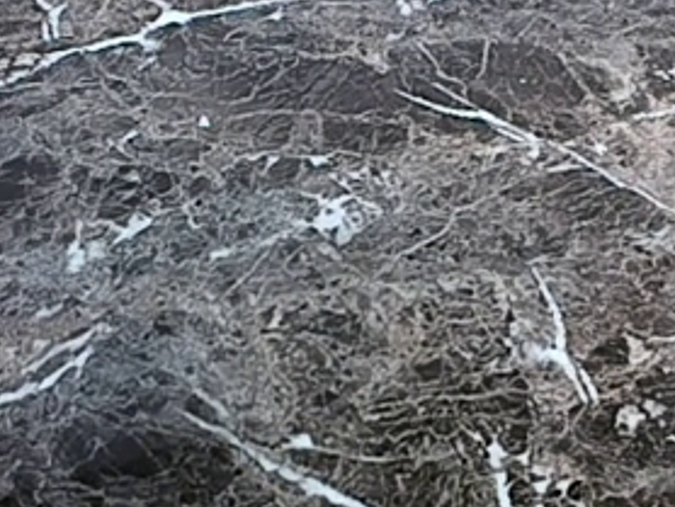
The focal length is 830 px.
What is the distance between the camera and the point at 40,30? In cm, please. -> 43.4 cm
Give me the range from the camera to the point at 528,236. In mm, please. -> 394 mm
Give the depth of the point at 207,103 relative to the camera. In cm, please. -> 41.5 cm
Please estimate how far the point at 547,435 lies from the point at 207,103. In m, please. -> 0.230 m
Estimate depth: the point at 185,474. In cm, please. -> 30.2 cm
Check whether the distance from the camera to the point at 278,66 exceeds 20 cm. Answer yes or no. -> yes
